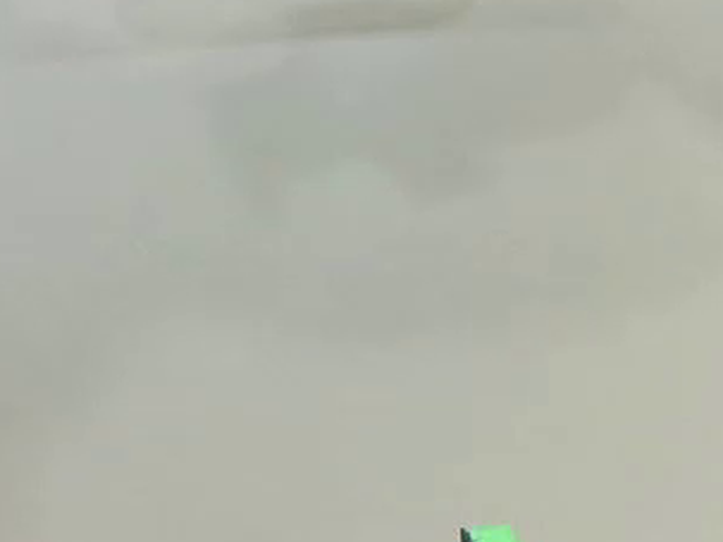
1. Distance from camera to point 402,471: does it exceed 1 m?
no
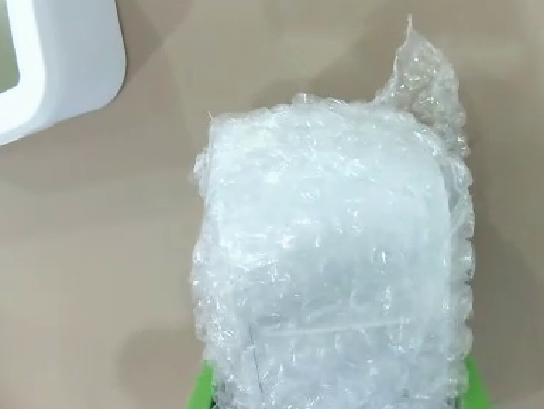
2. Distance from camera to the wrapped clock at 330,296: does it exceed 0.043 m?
yes
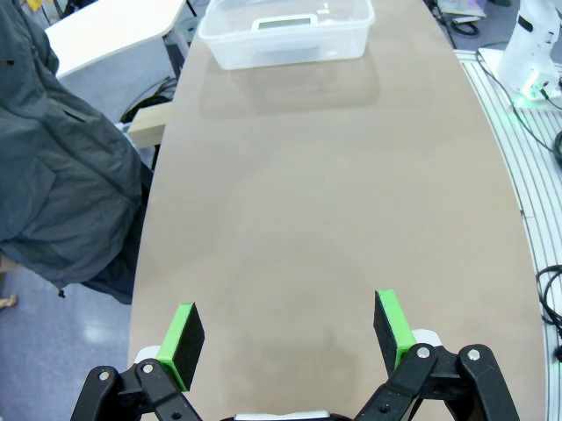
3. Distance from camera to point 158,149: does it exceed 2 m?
no
